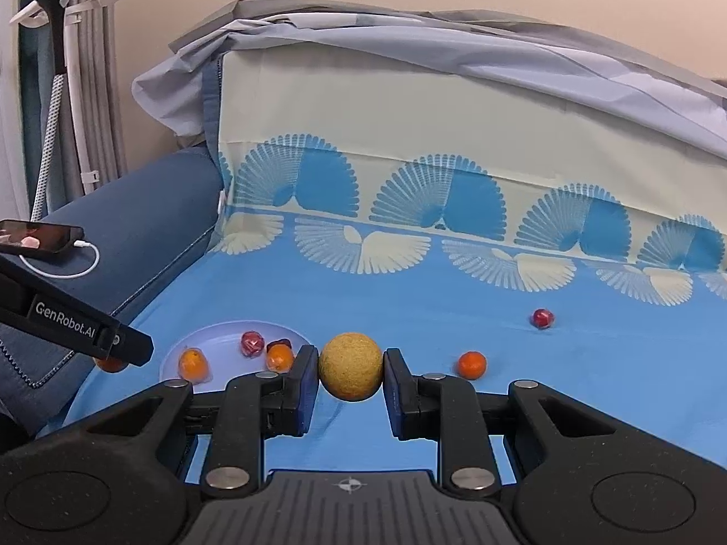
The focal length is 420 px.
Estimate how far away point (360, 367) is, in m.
0.13
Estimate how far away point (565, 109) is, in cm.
73.0
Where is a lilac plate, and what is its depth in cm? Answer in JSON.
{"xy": [216, 339], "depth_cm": 54.8}
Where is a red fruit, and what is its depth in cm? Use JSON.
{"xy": [542, 319], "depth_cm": 59.3}
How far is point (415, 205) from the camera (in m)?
0.84
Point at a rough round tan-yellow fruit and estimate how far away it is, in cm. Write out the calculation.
Location: (350, 362)
Edge pixels: (350, 333), (350, 401)
Span in pixels = 401 - 333 = 68 px
Physical span: about 2.3 cm
Distance from the camera = focal length * physical span / span in pixels = 420 * 2.3 / 68 = 14.2 cm
